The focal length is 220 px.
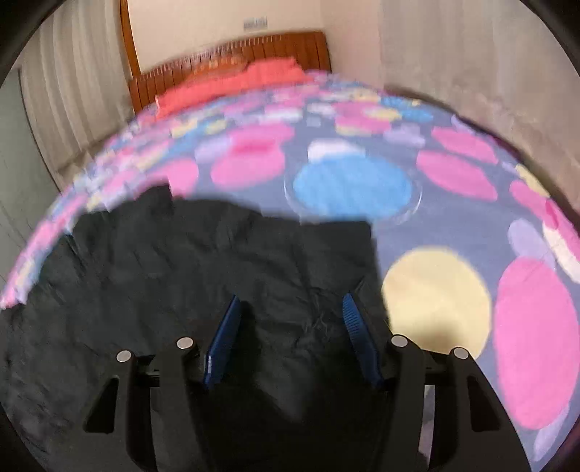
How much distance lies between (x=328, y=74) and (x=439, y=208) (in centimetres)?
134.1

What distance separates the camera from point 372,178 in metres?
0.254

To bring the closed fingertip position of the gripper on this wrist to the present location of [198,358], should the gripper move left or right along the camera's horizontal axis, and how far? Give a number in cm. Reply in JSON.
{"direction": "left", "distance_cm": 3.5}

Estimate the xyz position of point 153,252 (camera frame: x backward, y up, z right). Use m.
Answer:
(-0.189, -0.007, -0.137)

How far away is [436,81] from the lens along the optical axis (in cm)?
39.1

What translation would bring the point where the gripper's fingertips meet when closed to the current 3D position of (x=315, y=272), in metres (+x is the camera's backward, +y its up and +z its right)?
(-0.010, 0.019, 0.013)

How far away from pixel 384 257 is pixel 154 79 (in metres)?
1.811

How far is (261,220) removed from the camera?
0.195 metres

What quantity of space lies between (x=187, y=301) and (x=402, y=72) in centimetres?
81.6

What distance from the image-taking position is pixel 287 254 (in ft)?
0.486

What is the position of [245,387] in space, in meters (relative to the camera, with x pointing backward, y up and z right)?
(-0.104, -0.079, -0.026)

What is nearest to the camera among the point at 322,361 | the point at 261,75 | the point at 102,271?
the point at 322,361

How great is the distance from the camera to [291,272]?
142mm

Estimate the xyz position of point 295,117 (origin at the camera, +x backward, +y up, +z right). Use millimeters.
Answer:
(-448, 287, 6)

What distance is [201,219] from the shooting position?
0.199 meters

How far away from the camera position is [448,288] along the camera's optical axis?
146 millimetres

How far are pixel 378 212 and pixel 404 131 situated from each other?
272 mm

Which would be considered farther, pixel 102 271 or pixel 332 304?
pixel 102 271

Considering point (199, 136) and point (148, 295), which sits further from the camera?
point (199, 136)

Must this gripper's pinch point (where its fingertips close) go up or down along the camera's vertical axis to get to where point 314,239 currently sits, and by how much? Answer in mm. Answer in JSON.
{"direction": "up", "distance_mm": 40}

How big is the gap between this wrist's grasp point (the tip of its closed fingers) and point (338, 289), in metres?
0.029

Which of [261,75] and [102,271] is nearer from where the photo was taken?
[102,271]

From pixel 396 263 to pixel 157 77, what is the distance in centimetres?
181.5

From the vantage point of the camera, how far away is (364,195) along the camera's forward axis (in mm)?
234

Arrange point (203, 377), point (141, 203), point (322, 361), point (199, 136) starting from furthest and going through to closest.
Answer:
1. point (199, 136)
2. point (141, 203)
3. point (322, 361)
4. point (203, 377)

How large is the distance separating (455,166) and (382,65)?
0.615 metres

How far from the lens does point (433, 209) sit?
8.08 inches
